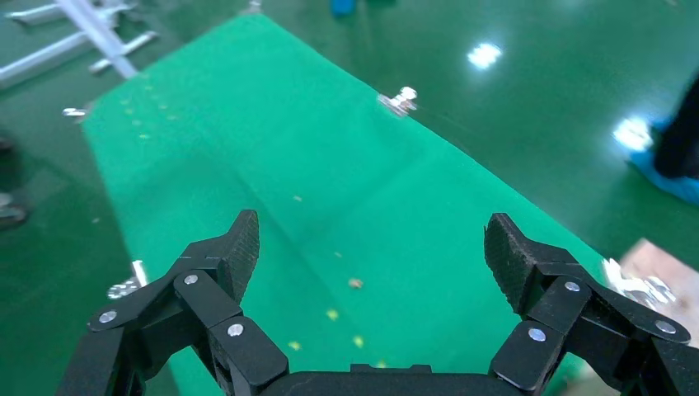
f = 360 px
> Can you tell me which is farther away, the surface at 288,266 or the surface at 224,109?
The surface at 224,109
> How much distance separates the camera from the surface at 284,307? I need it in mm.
574 mm
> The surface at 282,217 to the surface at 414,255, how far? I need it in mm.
251 mm
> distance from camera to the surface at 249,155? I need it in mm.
758 mm
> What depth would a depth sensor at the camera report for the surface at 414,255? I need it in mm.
561 mm
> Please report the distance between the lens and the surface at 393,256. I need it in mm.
570 mm
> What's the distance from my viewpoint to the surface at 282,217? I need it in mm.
658 mm
